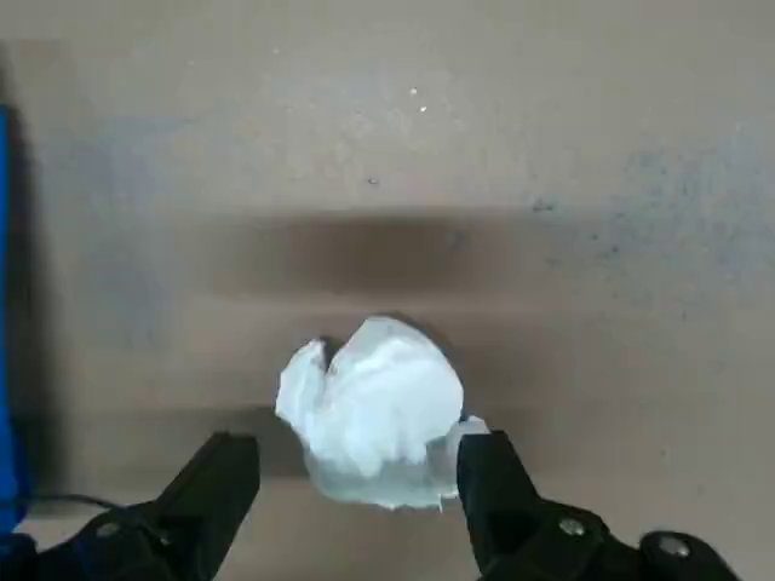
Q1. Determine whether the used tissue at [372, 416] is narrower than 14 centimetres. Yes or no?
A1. yes

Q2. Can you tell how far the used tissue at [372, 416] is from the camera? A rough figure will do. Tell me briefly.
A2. The used tissue at [372, 416] sits 0.16 metres from the camera.

